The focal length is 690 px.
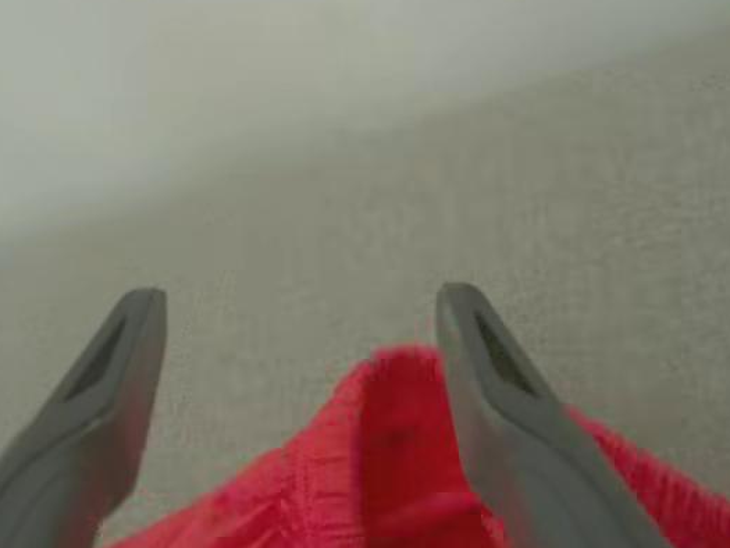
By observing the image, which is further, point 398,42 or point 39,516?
point 398,42

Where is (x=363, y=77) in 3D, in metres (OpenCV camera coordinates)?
(-0.001, -0.136, 0.473)

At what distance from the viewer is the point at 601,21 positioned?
17.07 inches

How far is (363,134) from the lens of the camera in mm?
507

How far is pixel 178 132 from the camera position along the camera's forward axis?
1.691ft

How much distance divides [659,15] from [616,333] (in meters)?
0.299

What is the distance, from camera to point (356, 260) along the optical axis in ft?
0.914

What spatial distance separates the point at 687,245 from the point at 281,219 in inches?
6.88

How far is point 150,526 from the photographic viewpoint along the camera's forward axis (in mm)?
227

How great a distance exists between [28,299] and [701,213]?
329mm

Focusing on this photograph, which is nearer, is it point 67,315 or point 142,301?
point 142,301

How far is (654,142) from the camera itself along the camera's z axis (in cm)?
26.0

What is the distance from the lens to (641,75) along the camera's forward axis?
0.952 ft

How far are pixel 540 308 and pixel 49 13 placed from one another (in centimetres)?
39.4

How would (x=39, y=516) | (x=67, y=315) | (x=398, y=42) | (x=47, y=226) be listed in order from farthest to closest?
(x=47, y=226) > (x=398, y=42) > (x=67, y=315) > (x=39, y=516)

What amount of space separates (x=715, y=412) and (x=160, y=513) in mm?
176

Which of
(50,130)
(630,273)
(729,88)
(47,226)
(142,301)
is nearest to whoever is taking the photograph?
(142,301)

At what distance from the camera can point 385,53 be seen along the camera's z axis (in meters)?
0.459

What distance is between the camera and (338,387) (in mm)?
227

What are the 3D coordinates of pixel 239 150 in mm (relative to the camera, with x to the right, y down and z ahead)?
(-98, -96, 527)

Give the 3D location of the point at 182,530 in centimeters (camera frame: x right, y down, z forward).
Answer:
(-6.0, 8.4, 21.8)

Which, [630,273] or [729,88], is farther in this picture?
[729,88]

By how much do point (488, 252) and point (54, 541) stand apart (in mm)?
204
